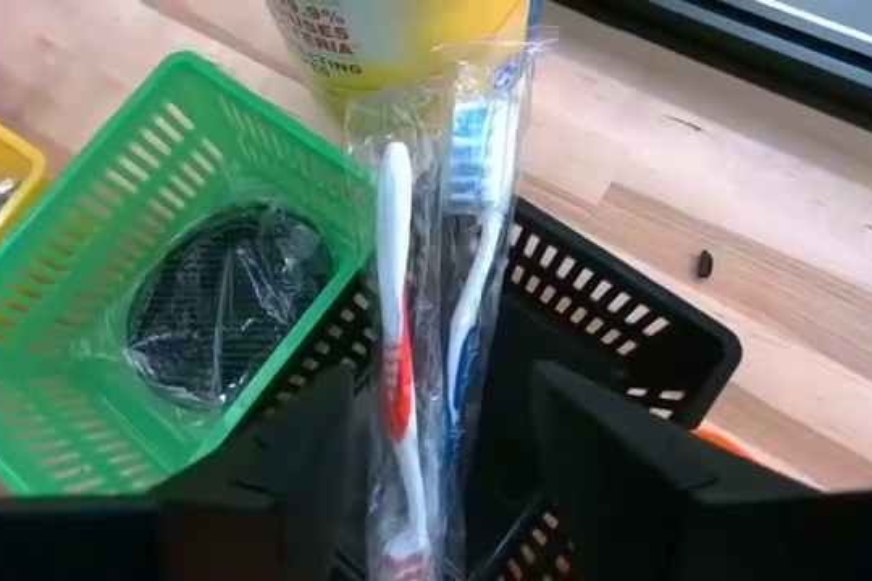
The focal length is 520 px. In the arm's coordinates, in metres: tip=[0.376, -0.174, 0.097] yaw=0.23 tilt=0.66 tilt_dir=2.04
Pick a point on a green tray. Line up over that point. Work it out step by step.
Green tray: pixel (58, 417)
Where the gripper would land: (468, 400)
Error right in the image ≈ -0.159 m
Error up in the image ≈ -0.005 m
Image right, in the arm's axes = (cos(yaw), sin(yaw)) = (cos(0.23), sin(0.23)) = (0.974, 0.228)
Image up, in the arm's axes = (-sin(yaw), cos(yaw)) = (-0.228, 0.974)
Move = error right * image right + error up * image up = -0.159 * (0.974, 0.228) + (-0.005) * (-0.228, 0.974) = (-0.154, -0.041) m
Goal = tip + move = (0.376, -0.174) + (-0.154, -0.041) = (0.222, -0.215) m
Distance to move = sqrt((-0.154)^2 + (-0.041)^2) = 0.159 m
Already lined up (within 0.02 m)? 0.159 >= 0.02, so no
